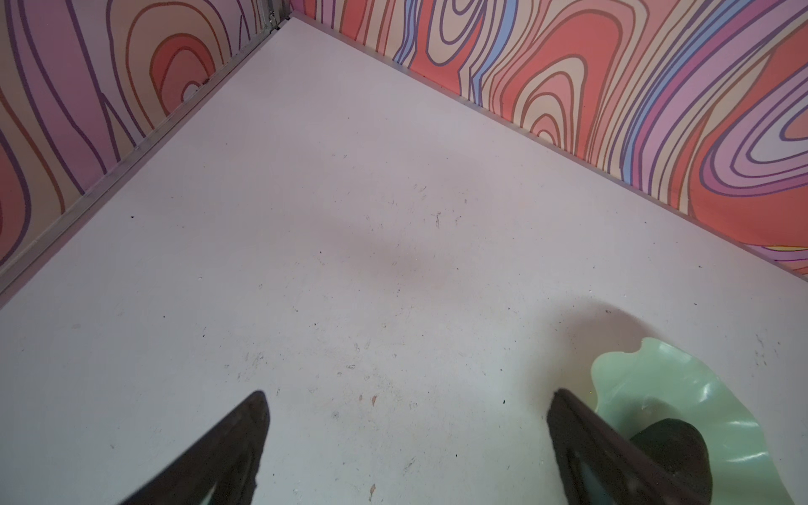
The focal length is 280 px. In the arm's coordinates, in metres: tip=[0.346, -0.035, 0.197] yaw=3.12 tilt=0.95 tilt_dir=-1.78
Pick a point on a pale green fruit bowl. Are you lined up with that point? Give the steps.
Pale green fruit bowl: at (652, 384)
Going straight down, the gripper lands at: (349, 403)
Error right in the image ≈ 0.313 m
Error up in the image ≈ 0.013 m
Image right, in the arm's axes = (cos(yaw), sin(yaw)) = (cos(3.12), sin(3.12)) = (-1.000, 0.022)
Image up, in the arm's axes = (-sin(yaw), cos(yaw)) = (-0.022, -1.000)
Move = error right × image right + error up × image up = 0.313 × (-1.000, 0.022) + 0.013 × (-0.022, -1.000) = (-0.313, -0.006) m
Goal = tip + move = (0.346, -0.035) + (-0.313, -0.006) = (0.033, -0.041) m
Distance to move = √((-0.313)² + (-0.006)²) = 0.313 m
Lined up (within 0.02 m)? 0.313 ≥ 0.02, so no
